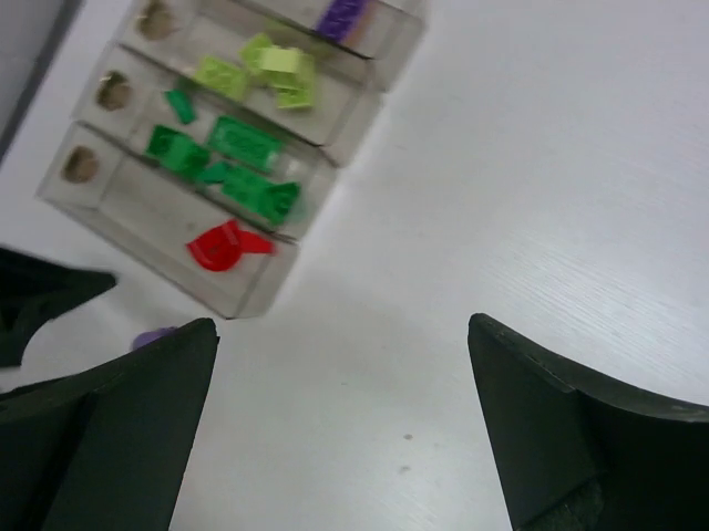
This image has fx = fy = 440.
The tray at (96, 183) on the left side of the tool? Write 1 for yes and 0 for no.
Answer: 1
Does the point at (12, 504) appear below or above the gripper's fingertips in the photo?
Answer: In the photo, the point at (12, 504) is below the gripper's fingertips.
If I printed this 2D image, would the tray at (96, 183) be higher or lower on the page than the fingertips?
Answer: The tray at (96, 183) is higher in the 2D image.
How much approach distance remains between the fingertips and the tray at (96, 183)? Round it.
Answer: 0.27 meters from the fingertips.
